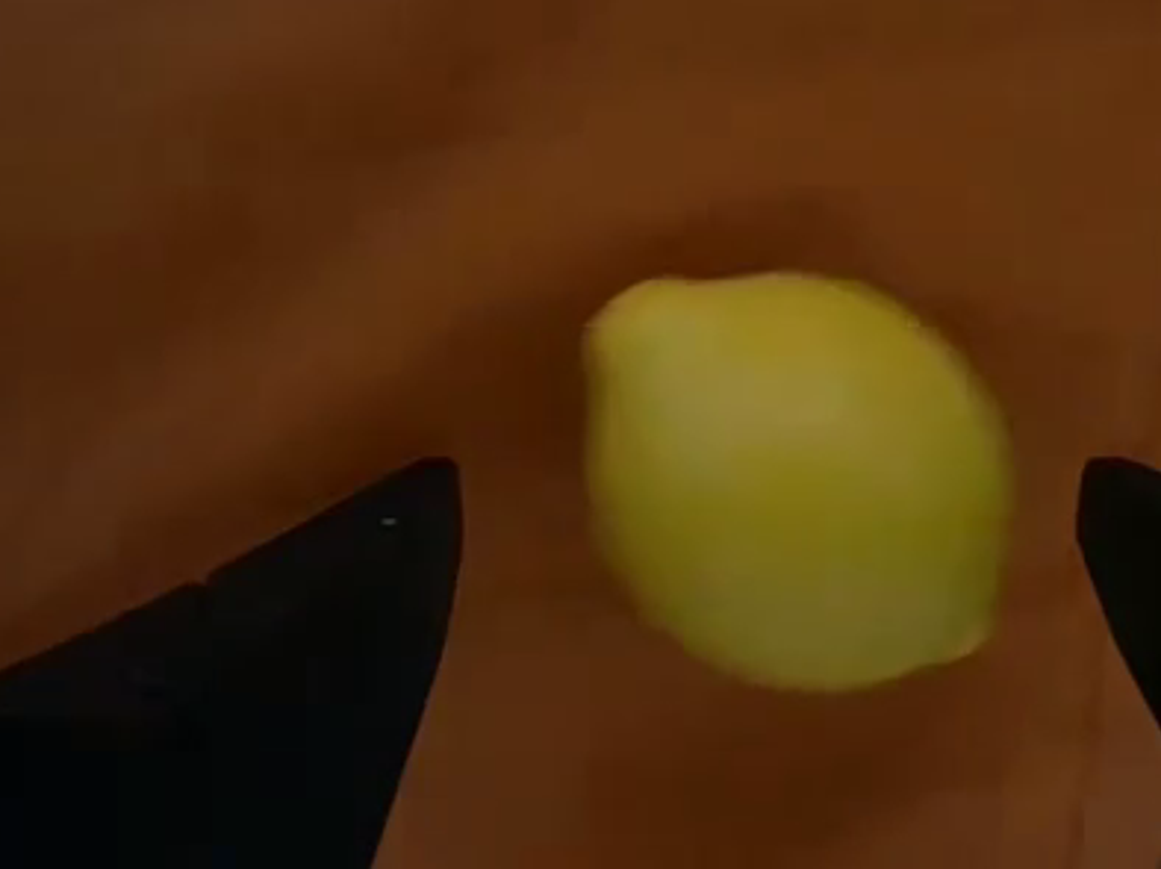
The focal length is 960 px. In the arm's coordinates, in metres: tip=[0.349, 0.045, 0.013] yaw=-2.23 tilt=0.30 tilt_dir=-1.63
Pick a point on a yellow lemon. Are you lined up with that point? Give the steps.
Yellow lemon: at (794, 472)
Going straight down, the gripper lands at: (778, 514)
Error right in the image ≈ -0.002 m
Error up in the image ≈ 0.009 m
Image right, in the arm's axes = (cos(yaw), sin(yaw)) = (cos(-2.23), sin(-2.23)) = (-0.612, -0.790)
Image up, in the arm's axes = (-sin(yaw), cos(yaw)) = (0.790, -0.612)
Move = error right * image right + error up * image up = -0.002 * (-0.612, -0.790) + 0.009 * (0.790, -0.612) = (0.008, -0.004) m
Goal = tip + move = (0.349, 0.045) + (0.008, -0.004) = (0.357, 0.041) m
Length of the move = sqrt(0.008^2 + (-0.004)^2) = 0.009 m
Lined up (within 0.02 m)? 0.009 < 0.02, so yes
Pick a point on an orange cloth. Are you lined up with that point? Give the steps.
Orange cloth: at (184, 160)
Going straight down, the gripper lands at: (778, 514)
Error right in the image ≈ -0.062 m
Error up in the image ≈ 0.041 m
Image right, in the arm's axes = (cos(yaw), sin(yaw)) = (cos(-2.23), sin(-2.23)) = (-0.612, -0.790)
Image up, in the arm's axes = (-sin(yaw), cos(yaw)) = (0.790, -0.612)
Move = error right * image right + error up * image up = -0.062 * (-0.612, -0.790) + 0.041 * (0.790, -0.612) = (0.070, 0.024) m
Goal = tip + move = (0.349, 0.045) + (0.070, 0.024) = (0.419, 0.069) m
Length of the move = sqrt(0.070^2 + 0.024^2) = 0.074 m
Lined up (within 0.02 m)? 0.074 >= 0.02, so no
